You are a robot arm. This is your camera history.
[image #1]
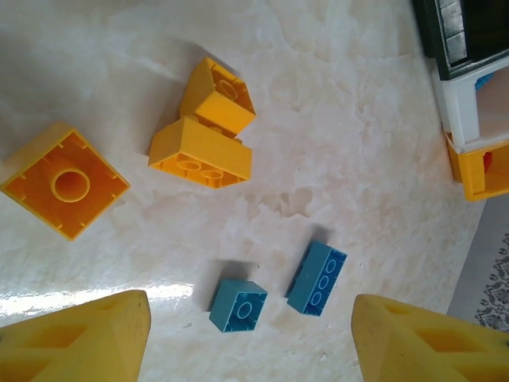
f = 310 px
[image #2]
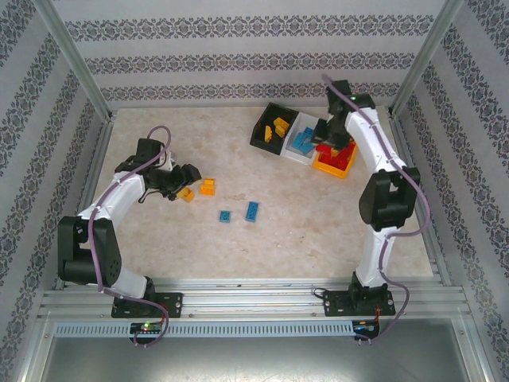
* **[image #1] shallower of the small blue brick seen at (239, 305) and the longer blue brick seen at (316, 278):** the small blue brick
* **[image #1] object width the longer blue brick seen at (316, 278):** 1.5in
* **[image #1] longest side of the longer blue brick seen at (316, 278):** 2.5in
